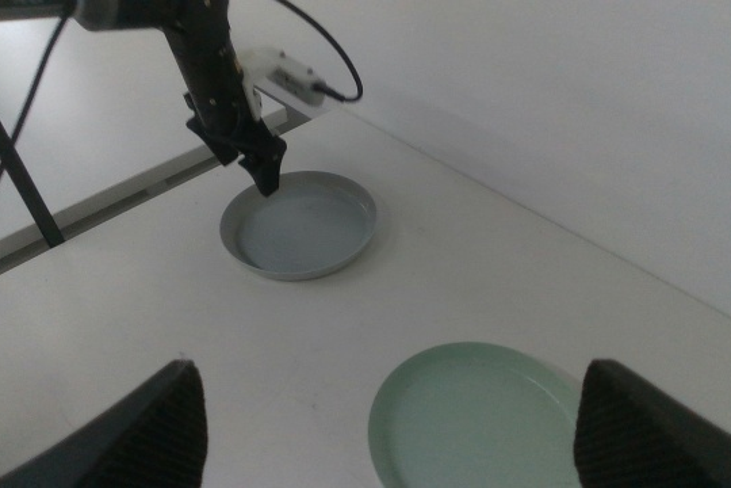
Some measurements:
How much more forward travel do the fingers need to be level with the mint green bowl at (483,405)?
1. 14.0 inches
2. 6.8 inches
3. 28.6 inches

1

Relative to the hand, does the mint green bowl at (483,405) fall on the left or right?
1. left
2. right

2

